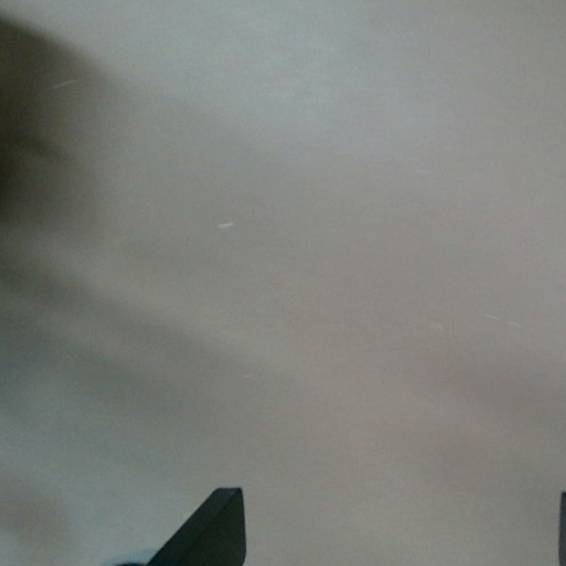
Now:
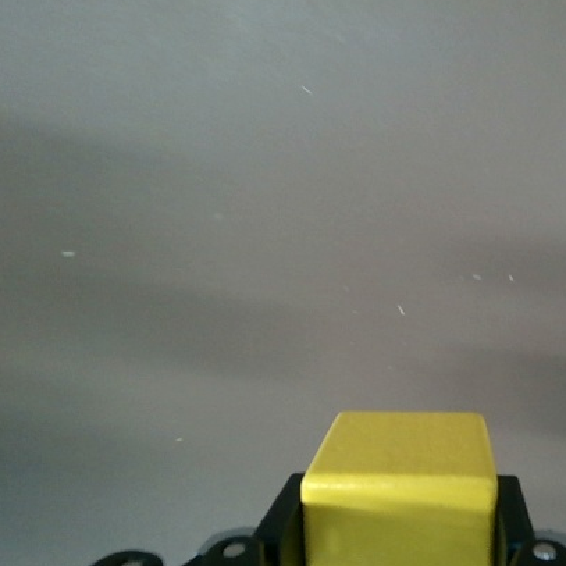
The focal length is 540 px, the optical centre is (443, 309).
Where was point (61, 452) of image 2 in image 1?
[159, 361]
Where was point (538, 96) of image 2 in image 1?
out of view
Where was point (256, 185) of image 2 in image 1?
[375, 217]
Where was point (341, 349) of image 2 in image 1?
[392, 340]
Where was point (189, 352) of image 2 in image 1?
[286, 313]
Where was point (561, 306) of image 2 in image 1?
[546, 351]
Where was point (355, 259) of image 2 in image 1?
[422, 283]
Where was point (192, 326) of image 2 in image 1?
[295, 296]
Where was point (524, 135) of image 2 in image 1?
[552, 237]
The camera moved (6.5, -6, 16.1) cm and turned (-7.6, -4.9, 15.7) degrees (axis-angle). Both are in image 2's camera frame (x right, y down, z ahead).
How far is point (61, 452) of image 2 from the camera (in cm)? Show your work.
Match in image 1: (159, 361)
Lens distortion: small
With the camera's turn undone = (159, 361) rotated by (7.6, 4.9, -15.7) degrees = (232, 354)
Parallax in x = 232 − 61 = 171 px
Pixels from centre = 232 − 443 = -211 px
Depth = (focal length × move right − pixels from centre × move ahead) ÷ parallax = (540 × 6.5 − (-211) × 16.1) ÷ 171 = (3510 − (-3397.1)) ÷ 171 = 6907.1 ÷ 171 = 40.4 cm
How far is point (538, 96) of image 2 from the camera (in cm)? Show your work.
Match in image 1: out of view, so can't triangulate
Estimated depth ≈ 31.2 cm
